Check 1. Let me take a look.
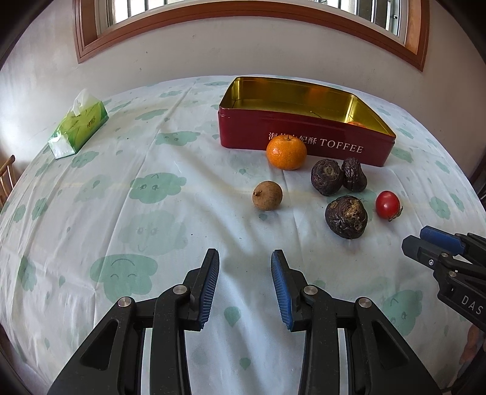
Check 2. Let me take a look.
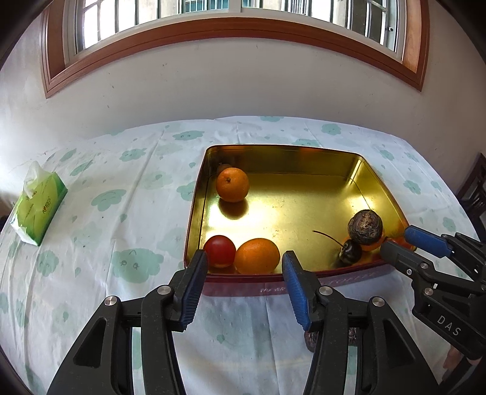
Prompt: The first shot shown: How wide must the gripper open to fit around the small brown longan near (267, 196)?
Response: 26 mm

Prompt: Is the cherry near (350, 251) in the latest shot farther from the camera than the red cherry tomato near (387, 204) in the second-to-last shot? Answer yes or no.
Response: yes

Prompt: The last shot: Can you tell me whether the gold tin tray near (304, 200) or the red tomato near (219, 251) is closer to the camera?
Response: the red tomato

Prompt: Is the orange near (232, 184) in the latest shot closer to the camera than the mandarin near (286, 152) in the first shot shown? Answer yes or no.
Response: no

